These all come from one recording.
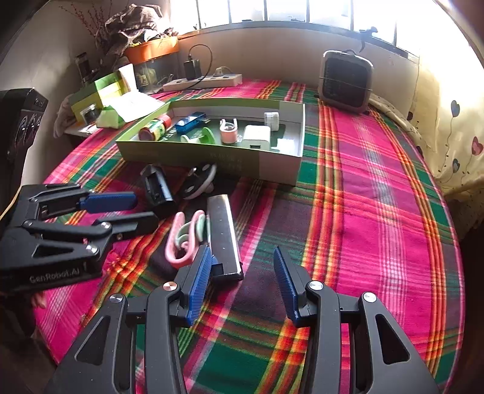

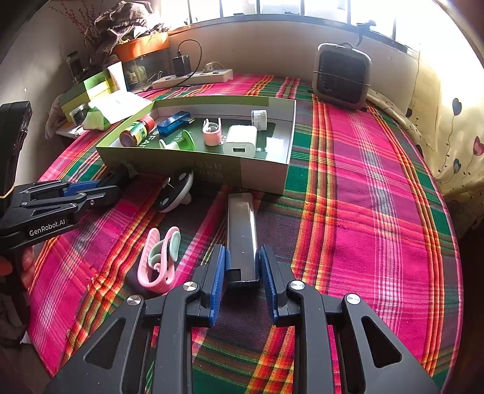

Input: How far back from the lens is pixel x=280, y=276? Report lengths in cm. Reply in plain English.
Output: About 8.4 cm.
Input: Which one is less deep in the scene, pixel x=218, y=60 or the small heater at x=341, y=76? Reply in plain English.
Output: The small heater at x=341, y=76, it seems.
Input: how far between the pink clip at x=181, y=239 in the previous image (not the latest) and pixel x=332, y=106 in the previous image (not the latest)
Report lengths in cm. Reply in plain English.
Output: About 39.6 cm.
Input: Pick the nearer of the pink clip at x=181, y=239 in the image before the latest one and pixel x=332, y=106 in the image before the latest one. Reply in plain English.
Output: The pink clip at x=181, y=239 in the image before the latest one, it seems.
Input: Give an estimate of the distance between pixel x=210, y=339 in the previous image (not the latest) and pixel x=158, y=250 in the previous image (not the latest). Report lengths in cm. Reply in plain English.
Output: My estimate is 8.3 cm.
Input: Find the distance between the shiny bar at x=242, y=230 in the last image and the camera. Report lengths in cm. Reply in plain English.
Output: That's 12.8 cm.
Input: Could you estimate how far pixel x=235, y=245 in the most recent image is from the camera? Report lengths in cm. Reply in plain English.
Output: I'd estimate 12.1 cm.
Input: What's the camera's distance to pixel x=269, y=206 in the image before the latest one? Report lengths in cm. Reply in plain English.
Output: Maybe 16.5 cm.
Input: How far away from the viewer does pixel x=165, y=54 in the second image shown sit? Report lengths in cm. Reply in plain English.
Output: Maybe 53.4 cm.
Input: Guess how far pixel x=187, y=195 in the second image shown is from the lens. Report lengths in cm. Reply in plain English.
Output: Close to 15.5 cm.
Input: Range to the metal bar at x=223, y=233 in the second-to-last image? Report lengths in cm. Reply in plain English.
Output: 13.5 cm or so.
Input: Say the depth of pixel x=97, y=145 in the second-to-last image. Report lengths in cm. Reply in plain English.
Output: Approximately 30.2 cm.
